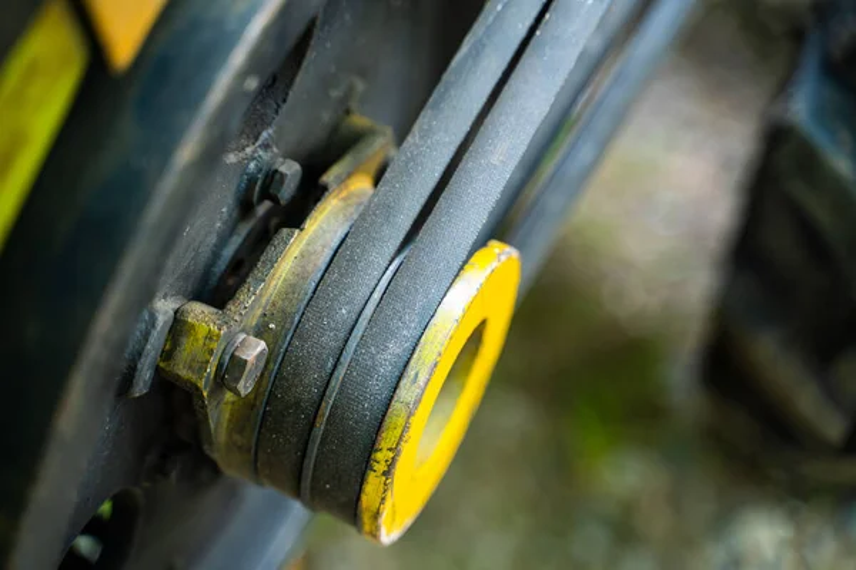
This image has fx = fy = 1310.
Operator: How wide is the pulley at (264, 341) from the gripper's point of view? No need to be exact.
Robot: I'd say 0.11 m.
Operator: How long is the yellow painted metal part at (425, 384) please? No need to be exact.
Robot: Looks like 0.11 m.
Operator: how long is the pulley center hole
No need to be exact.
Robot: Somewhere around 0.07 m.
Operator: How far does the camera sit from the metal bolt at (243, 364)? No need to be exact.
Robot: 0.43 m, roughly.
